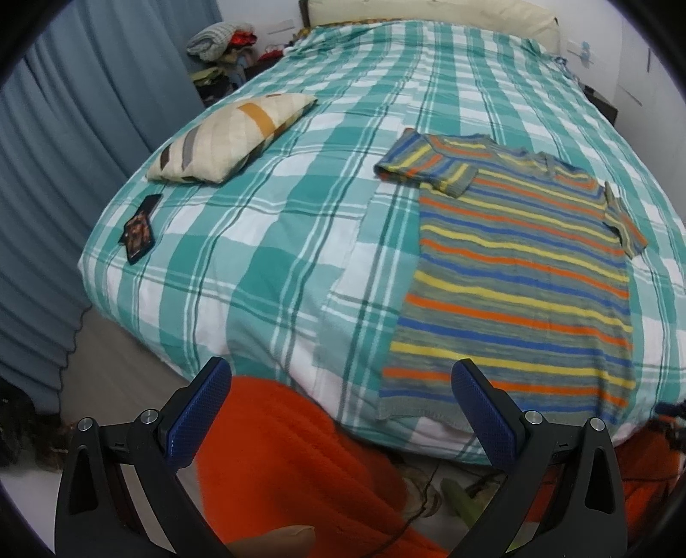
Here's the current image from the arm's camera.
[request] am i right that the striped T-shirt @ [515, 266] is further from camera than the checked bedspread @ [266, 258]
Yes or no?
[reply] no
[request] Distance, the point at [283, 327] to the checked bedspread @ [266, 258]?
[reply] 10.2 cm
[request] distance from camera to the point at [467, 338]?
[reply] 26.2 cm
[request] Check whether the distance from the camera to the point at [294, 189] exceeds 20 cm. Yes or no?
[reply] yes
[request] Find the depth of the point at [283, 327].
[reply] 31.3 cm
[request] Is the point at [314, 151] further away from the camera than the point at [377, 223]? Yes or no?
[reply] yes
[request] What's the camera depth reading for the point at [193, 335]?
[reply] 35.9 cm
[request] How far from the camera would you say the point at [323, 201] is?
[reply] 39.5 cm
